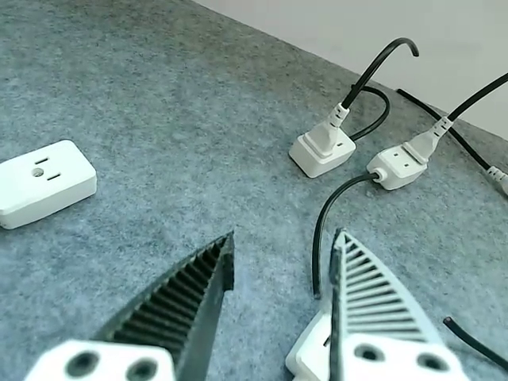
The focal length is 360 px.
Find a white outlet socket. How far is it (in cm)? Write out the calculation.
Location: (44, 182)
Edges: (31, 152), (53, 213)
Apparent size = √((53 − 31)² + (213 − 152)²) = 65 px
Actual size ≈ 3.4 cm
Distance = focal length × actual size / apparent size = 360 × 3.4 / 65 = 18.8 cm
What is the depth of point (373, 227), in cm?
26.3
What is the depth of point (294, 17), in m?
0.380
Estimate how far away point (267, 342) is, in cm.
18.7
